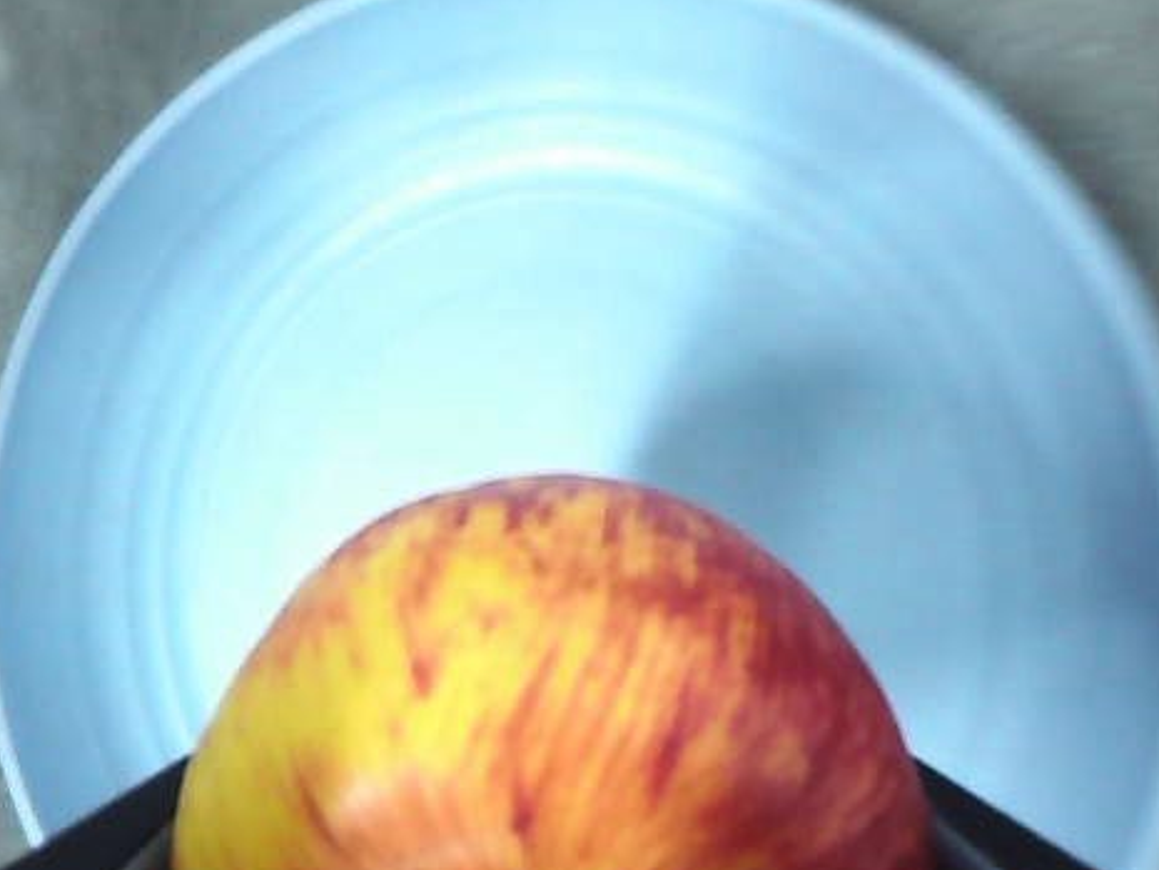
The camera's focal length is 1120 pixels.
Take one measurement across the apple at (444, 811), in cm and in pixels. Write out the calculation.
True size ~ 6.4 cm
Endpoints: (180, 811), (925, 811)
Size in pixels = 925 - 180 = 745 px
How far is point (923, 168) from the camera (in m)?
0.168
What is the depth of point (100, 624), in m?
0.223
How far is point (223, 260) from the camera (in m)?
0.216
